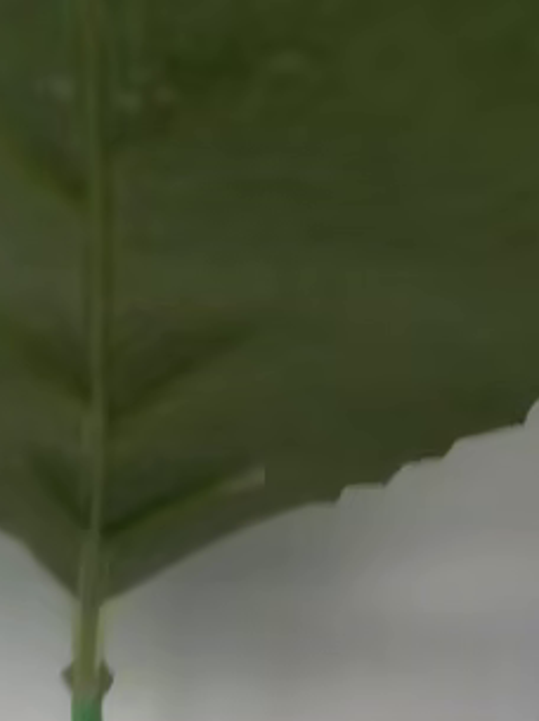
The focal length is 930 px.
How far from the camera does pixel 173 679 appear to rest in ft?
0.508

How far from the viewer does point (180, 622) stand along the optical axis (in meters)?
0.156

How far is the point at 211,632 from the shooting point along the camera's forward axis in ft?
0.511

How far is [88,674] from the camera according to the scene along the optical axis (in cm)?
15.4

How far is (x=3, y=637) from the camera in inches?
6.07

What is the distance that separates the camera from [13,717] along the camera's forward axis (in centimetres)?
15.3

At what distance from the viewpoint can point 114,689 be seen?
154 mm
